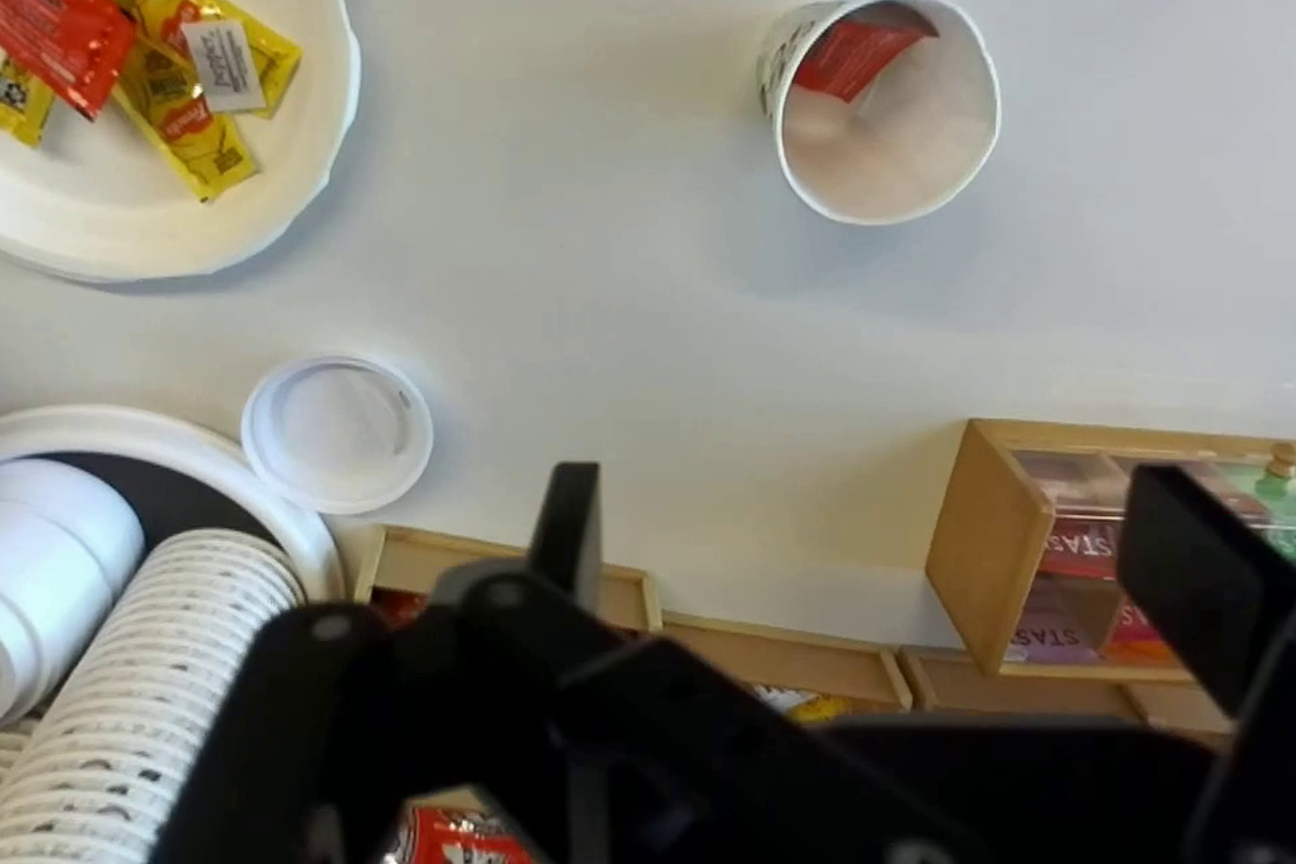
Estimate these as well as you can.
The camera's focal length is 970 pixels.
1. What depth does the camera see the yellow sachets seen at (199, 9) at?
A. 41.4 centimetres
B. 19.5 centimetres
A.
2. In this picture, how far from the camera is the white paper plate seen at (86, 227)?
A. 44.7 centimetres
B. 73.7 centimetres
A.
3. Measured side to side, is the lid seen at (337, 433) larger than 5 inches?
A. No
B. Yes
A.
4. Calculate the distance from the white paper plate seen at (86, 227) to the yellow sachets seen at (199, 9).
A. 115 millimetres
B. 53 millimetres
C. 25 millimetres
A.
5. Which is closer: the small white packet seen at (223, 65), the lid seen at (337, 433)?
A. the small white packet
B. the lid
A.
